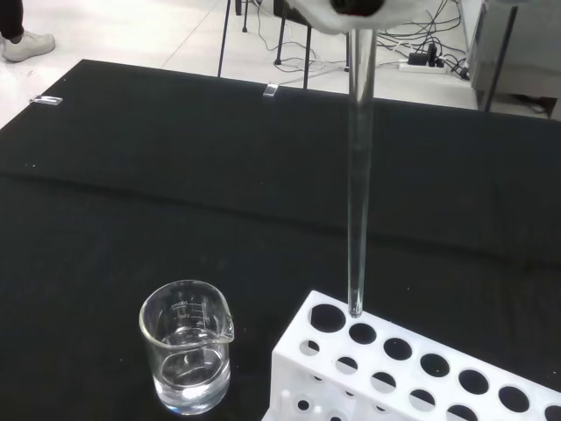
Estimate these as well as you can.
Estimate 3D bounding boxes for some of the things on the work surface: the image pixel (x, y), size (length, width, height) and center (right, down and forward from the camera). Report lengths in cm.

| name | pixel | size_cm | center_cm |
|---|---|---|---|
| glass beaker | [187, 328] | [6.7, 6.6, 9.9] | [-7.5, 11.6, 44.6] |

